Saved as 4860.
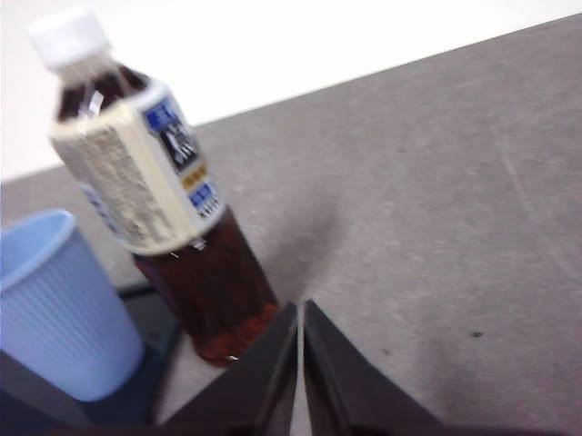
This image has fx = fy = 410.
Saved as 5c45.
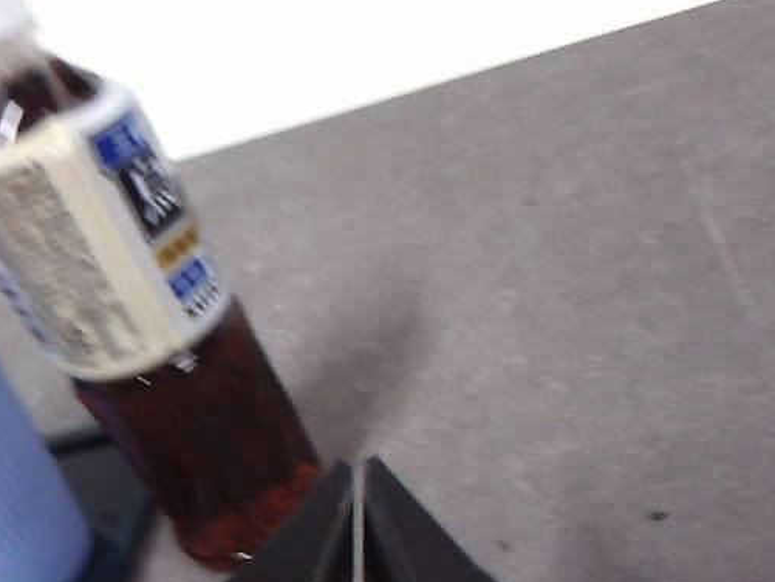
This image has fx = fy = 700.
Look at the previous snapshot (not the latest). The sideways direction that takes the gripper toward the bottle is left.
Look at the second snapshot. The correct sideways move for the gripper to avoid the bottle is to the right.
